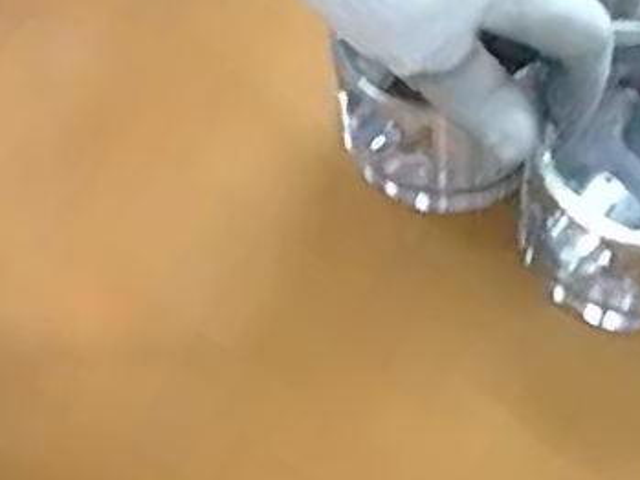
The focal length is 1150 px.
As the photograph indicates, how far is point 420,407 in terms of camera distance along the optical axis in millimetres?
441

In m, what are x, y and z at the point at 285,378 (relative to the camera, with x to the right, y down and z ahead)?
(-0.013, 0.053, 0.454)

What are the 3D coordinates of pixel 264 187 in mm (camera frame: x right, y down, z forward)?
(-23, -22, 491)

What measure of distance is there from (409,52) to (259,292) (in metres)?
0.16

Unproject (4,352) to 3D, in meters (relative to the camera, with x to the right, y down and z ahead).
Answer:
(-0.121, 0.042, 0.462)

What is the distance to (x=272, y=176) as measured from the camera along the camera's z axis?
19.42 inches

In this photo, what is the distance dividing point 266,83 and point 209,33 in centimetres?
3.6

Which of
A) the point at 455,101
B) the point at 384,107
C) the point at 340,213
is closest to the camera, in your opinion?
the point at 455,101

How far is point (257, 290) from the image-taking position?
0.47m

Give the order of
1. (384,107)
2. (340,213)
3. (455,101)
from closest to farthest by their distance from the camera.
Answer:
(455,101), (384,107), (340,213)

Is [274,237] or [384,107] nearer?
[384,107]

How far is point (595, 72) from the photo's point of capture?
15.21 inches

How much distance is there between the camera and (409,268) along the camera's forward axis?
465 millimetres

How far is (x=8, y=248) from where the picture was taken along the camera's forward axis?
0.48 meters

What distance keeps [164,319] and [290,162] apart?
0.08 meters

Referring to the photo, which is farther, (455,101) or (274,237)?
(274,237)

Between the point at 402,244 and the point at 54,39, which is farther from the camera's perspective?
the point at 54,39

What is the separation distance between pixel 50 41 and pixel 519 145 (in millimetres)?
239

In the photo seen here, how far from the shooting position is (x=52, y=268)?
18.94 inches

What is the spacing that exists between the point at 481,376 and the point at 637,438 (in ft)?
0.20

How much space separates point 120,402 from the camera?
45.2 centimetres

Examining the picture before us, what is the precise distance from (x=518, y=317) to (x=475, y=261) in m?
0.03

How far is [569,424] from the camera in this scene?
42.7 cm
